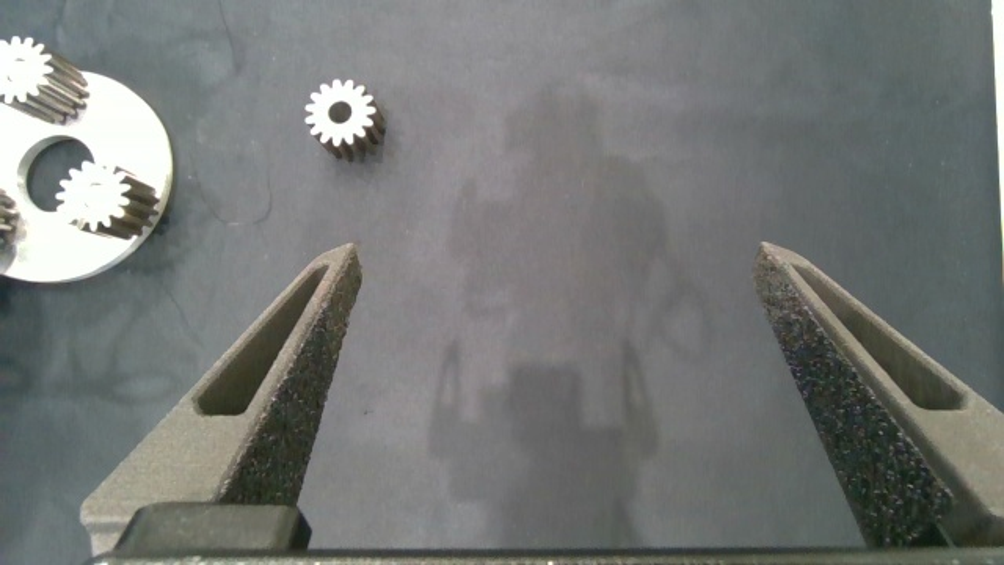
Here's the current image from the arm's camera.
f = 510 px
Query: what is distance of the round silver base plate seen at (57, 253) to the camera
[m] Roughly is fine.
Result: 0.31 m.
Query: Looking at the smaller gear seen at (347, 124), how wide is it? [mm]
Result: 40 mm.
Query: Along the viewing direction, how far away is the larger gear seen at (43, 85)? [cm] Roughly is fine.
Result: 30 cm.
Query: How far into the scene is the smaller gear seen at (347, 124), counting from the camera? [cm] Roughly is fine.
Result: 30 cm.
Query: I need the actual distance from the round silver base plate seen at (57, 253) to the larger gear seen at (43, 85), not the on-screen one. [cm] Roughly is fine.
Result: 10 cm.
